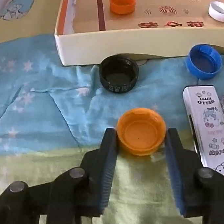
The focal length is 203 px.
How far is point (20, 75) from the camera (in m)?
0.152
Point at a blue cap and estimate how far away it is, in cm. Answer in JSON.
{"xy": [203, 60], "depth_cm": 17.4}
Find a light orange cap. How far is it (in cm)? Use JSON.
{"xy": [141, 135], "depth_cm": 12.5}
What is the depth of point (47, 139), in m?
0.120
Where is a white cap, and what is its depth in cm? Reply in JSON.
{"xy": [220, 11], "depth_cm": 23.9}
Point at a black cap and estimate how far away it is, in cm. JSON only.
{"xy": [119, 77], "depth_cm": 15.4}
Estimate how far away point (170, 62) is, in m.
0.175
